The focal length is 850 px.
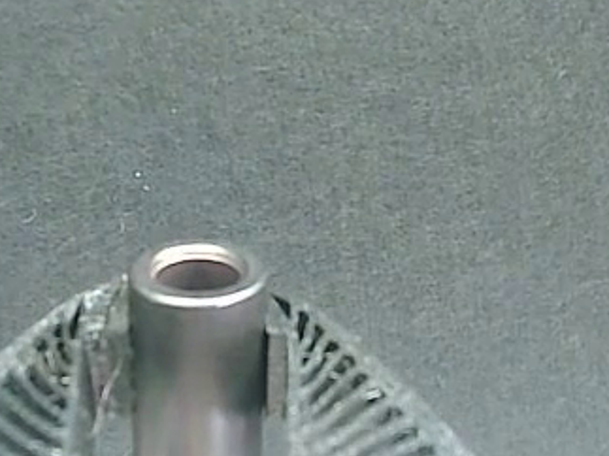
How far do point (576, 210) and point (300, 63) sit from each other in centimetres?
9.4

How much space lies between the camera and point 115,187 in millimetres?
235

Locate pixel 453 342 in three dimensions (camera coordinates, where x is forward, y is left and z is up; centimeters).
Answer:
(25.5, -4.2, -3.3)

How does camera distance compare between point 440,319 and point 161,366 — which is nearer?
point 161,366

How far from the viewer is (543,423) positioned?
25.7 centimetres

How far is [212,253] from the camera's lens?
0.427 feet

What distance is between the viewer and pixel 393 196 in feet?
0.86

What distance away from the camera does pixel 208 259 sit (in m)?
0.13

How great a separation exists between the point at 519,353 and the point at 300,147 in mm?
87

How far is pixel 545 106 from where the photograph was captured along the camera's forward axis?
0.886ft

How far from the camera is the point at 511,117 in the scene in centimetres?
26.8

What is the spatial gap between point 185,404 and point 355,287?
138mm

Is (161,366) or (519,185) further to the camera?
(519,185)

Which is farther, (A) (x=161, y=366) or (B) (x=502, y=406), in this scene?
(B) (x=502, y=406)

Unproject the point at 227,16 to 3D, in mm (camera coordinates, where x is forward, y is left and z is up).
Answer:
(251, 23, 63)

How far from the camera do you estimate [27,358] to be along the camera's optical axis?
0.11 meters

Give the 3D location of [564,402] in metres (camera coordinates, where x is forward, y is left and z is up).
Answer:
(0.260, -0.074, -0.050)

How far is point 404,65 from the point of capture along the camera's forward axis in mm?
269

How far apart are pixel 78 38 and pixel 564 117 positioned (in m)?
0.15

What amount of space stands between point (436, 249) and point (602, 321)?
0.05 meters

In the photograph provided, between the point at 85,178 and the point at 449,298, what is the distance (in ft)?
0.36
